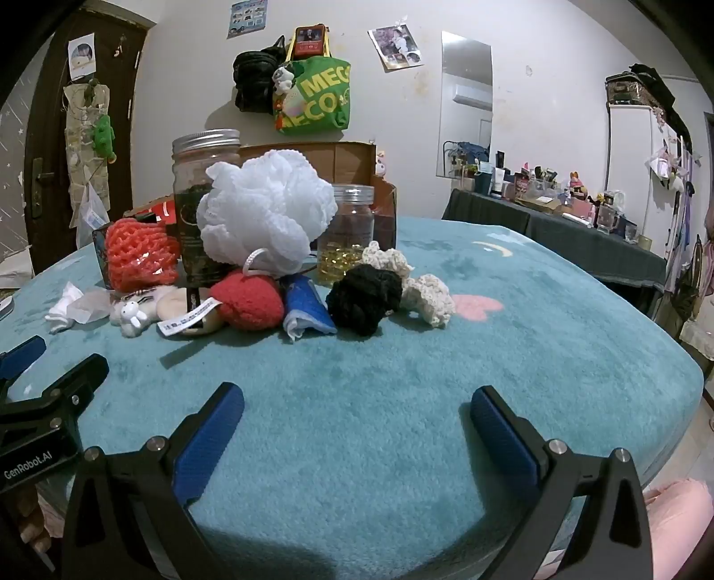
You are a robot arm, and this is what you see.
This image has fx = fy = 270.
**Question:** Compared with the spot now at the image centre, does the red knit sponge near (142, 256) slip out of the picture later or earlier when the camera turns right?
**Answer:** earlier

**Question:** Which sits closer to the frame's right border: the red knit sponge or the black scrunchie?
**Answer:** the black scrunchie

